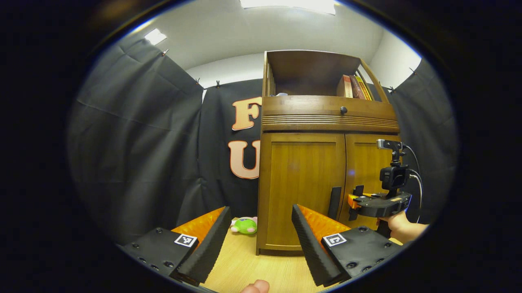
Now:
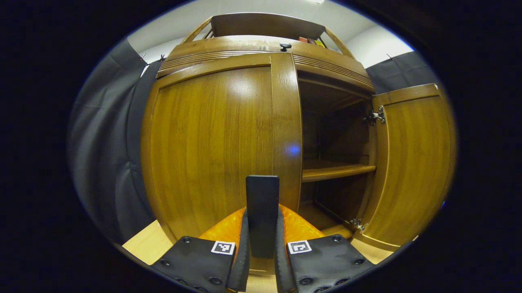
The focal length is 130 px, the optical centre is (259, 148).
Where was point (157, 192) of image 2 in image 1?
[268, 202]
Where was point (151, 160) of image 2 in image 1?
[267, 184]
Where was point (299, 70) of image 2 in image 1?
[351, 129]
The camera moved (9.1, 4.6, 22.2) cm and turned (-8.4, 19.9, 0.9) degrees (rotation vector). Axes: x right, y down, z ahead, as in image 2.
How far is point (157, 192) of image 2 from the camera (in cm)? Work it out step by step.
In image 1: (268, 202)
Lens distortion: too large to triangulate
Depth ≈ 18.4 cm
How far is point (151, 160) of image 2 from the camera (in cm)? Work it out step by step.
In image 1: (267, 184)
Lens distortion: too large to triangulate
Depth ≈ 18.6 cm
